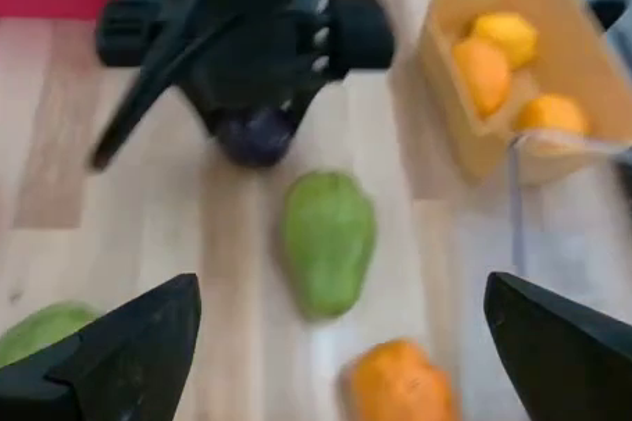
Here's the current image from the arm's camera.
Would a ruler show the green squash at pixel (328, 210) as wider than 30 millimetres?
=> yep
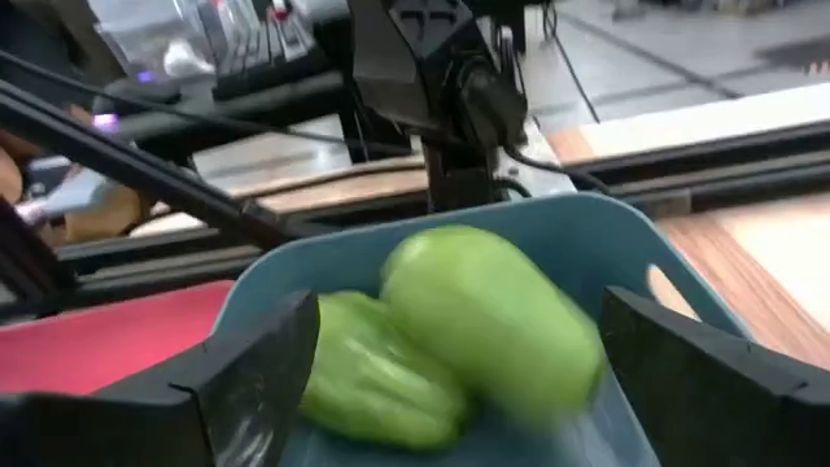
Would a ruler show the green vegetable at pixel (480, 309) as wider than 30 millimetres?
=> yep
